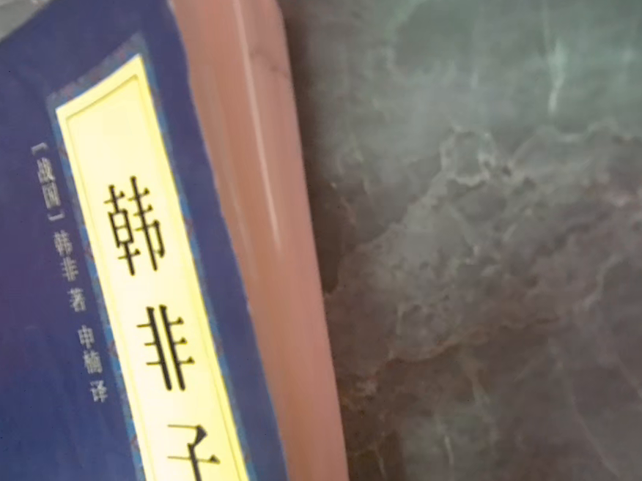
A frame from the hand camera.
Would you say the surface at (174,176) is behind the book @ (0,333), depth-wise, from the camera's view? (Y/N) N
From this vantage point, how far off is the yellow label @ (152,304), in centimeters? Along the camera's viewing axis, the yellow label @ (152,304) is 9.7 cm out.
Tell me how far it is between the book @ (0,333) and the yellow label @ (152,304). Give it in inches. The straight-line distance between the book @ (0,333) and the yellow label @ (152,304) is 1.9 in.
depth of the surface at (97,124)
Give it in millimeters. The surface at (97,124) has a depth from the camera of 102 mm.
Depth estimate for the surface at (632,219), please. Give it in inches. Seen from the camera, the surface at (632,219) lies at a depth of 3.7 in.
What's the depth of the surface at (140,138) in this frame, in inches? The surface at (140,138) is at a depth of 3.8 in.
